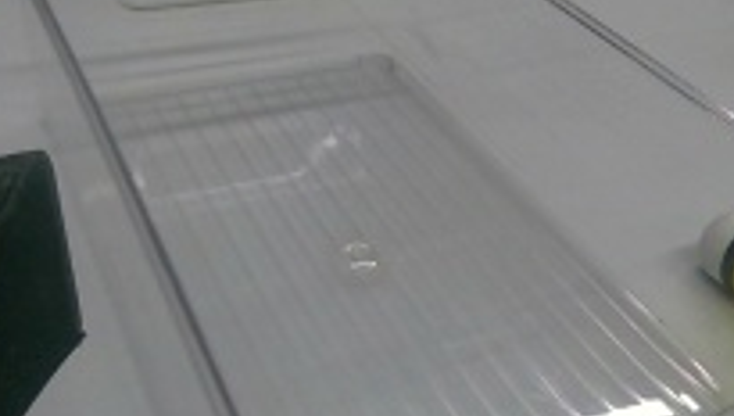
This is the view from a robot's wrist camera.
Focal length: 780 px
Operator: What's the spatial distance between pixel 538,263 and pixel 678,267? Answer in inches. A rough figure will do.
Robot: 2
Operator: What's the spatial distance between pixel 345,331 and pixel 284,34? Answer in inches. A rough figure will do.
Robot: 6
Operator: What's the spatial distance between pixel 642,281 and pixel 19,73? Answer in inches. A rough figure will do.
Robot: 10
Operator: I need to know if pixel 642,281 is closer than 20 inches to the camera.
Robot: yes
Operator: Looking at this photo, what's the depth of pixel 678,267? Answer in inches. A rough figure will do.
Robot: 11
